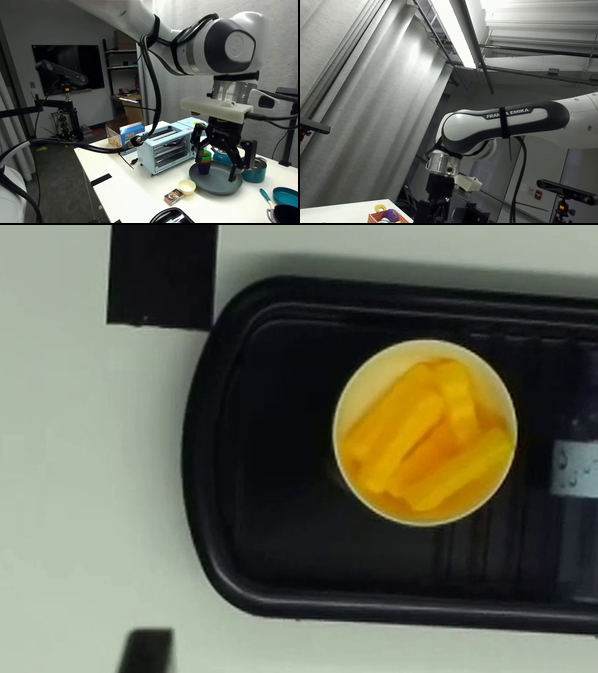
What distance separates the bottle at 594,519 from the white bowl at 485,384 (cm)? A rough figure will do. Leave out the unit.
9

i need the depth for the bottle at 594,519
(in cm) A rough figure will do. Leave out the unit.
48

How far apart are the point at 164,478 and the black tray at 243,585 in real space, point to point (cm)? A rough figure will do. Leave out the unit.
7

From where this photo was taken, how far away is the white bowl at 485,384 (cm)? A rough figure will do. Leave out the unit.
46

